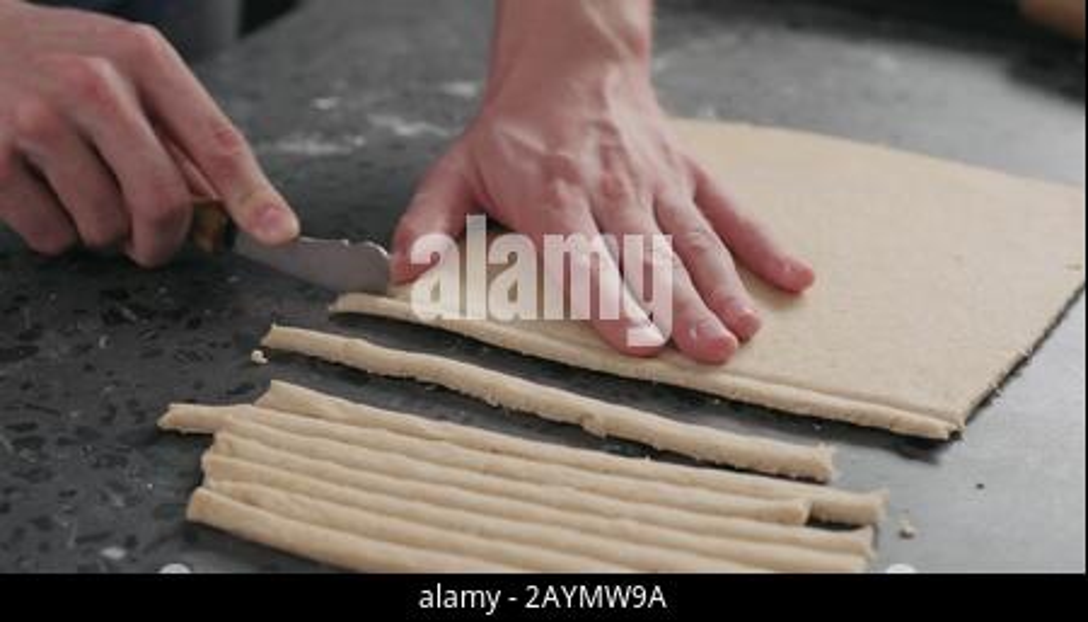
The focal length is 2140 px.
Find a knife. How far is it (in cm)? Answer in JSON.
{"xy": [296, 255], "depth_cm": 87.0}
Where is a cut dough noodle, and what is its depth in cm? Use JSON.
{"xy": [542, 497], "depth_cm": 74.5}
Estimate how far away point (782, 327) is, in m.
0.849
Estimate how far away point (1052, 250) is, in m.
0.924
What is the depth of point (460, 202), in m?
0.911
